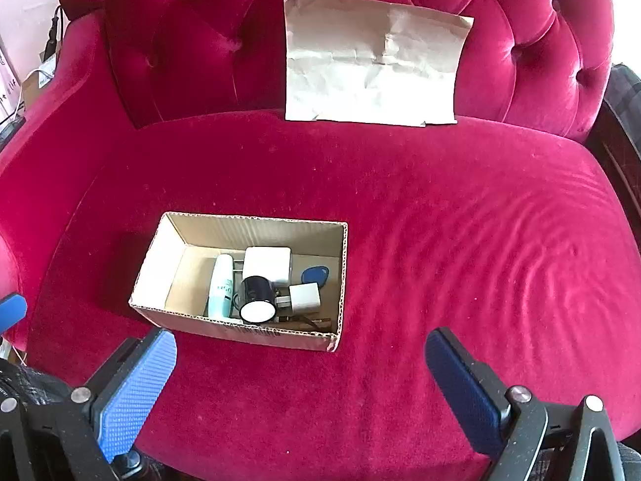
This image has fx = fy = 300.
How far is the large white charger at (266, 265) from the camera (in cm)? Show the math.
Real span ≈ 5.1 cm
Endpoints: (244, 265), (290, 267)
Span in pixels = sqrt((290 - 244)^2 + (267 - 265)^2) = 46 px
Depth = focal length * real span / span in pixels = 300 * 5.1 / 46 = 33.3 cm
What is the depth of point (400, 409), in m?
0.259
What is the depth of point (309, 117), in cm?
48.7
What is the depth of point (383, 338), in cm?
29.8
